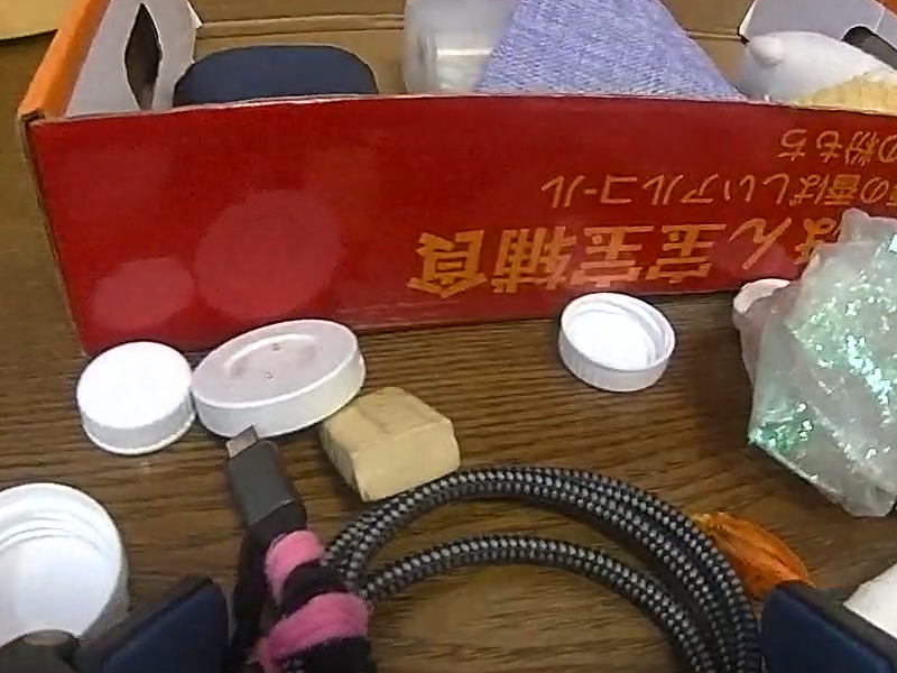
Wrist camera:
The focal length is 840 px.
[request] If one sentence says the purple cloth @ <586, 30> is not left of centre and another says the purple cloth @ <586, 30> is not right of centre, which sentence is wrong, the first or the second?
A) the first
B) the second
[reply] B)
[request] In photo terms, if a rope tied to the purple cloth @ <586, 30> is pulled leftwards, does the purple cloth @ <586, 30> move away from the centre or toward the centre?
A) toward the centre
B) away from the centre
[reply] A)
